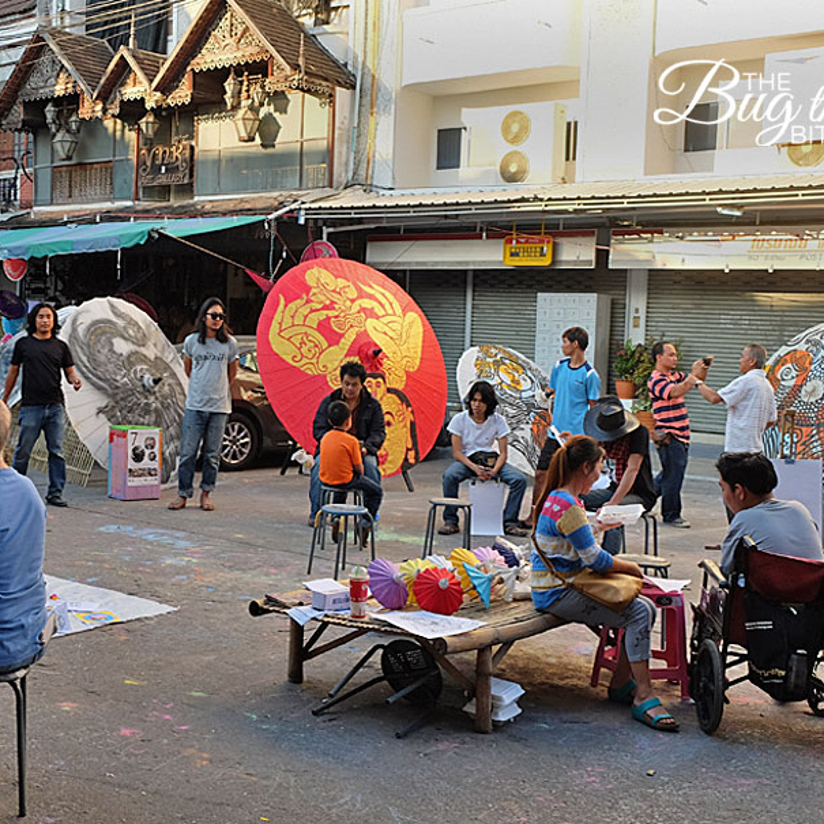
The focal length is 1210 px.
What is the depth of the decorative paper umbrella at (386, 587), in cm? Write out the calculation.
Edge pixels: (376, 558), (397, 609)
Physical size ≈ 24.6 cm
Size in pixels = √((397 − 376)² + (609 − 558)²) = 55 px
Depth = focal length × physical size / size in pixels = 1210 × 24.6 / 55 = 541.2 cm
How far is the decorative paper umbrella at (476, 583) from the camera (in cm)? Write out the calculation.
Edge pixels: (458, 569), (490, 597)
Physical size ≈ 19.3 cm
Size in pixels = √((490 − 458)² + (597 − 569)²) = 43 px
Depth = focal length × physical size / size in pixels = 1210 × 19.3 / 43 = 543.1 cm
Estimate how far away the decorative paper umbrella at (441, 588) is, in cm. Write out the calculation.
Edge pixels: (412, 590), (463, 591)
Physical size ≈ 22.5 cm
Size in pixels = √((463 − 412)² + (591 − 590)²) = 51 px
Depth = focal length × physical size / size in pixels = 1210 × 22.5 / 51 = 533.8 cm
